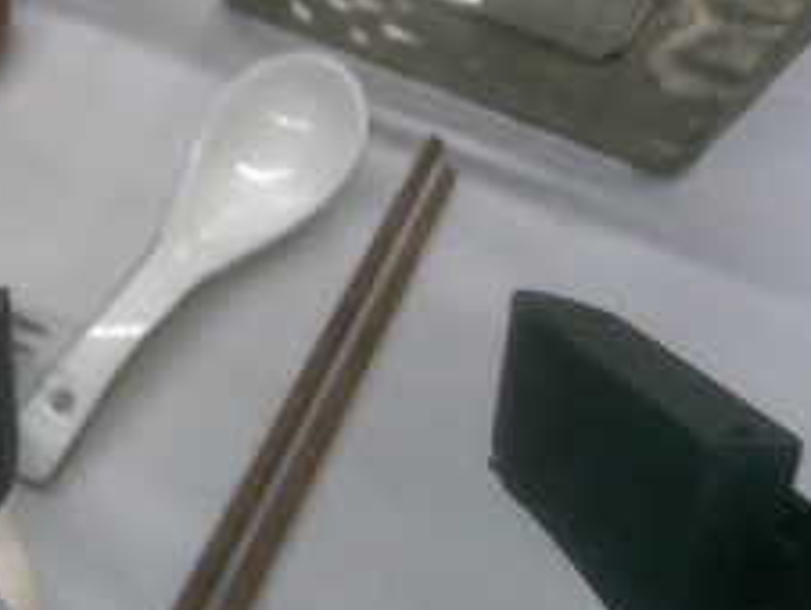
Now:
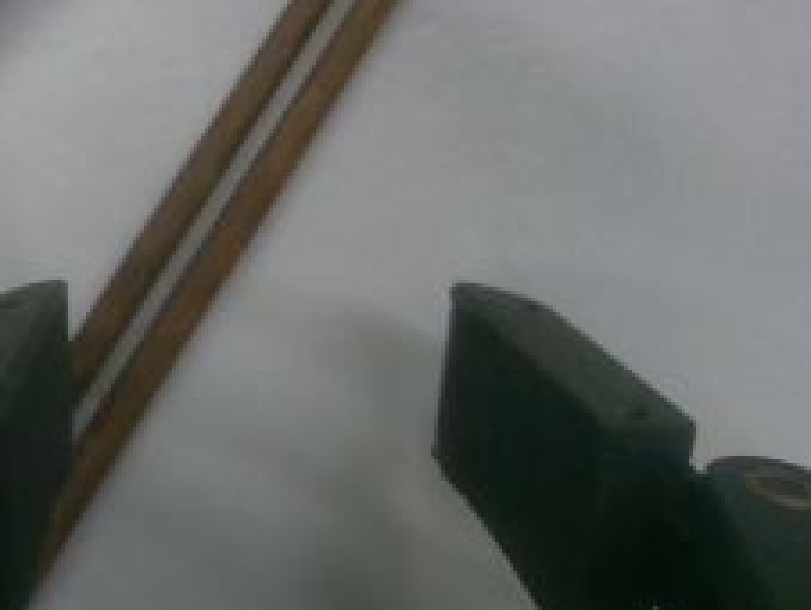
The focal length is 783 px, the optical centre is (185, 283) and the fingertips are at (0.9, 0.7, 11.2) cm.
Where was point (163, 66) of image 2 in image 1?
[214, 435]
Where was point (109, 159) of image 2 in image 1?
[184, 497]
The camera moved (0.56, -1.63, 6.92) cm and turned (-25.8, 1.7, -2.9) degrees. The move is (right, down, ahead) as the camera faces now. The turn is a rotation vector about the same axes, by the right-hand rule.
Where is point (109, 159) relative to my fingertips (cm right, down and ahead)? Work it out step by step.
Match in image 1: (184, 497)
Lens distortion: small
Without the rotation = (184, 497) rotated by (25.8, -1.7, 2.9) degrees = (159, 137)
Disparity in x = 159 - 109 = 50 px
Pixels from centre = 159 - 185 = -26 px
Depth = (focal length × move right - pixels from centre × move ahead) / disparity = (783 × 0.56 - (-26) × 6.92) / 50 = (438.48 - (-179.92)) / 50 = 618.4 / 50 = 12.4 cm
Right of the camera = (x - centre x) × depth / focal length = (109 - 185) × 12.4 / 783 = -1.2 cm
Down from the camera = (y - centre y) × depth / focal length = (159 - 283) × 12.4 / 783 = -2.0 cm
From the fingertips = (right, down, depth) - fingertips = (-1.2, -2.0, 12.4) - (0.9, 0.7, 11.2) = (-2.1, -2.7, 1.2) cm
If I closed now, would that point be between the fingertips? no
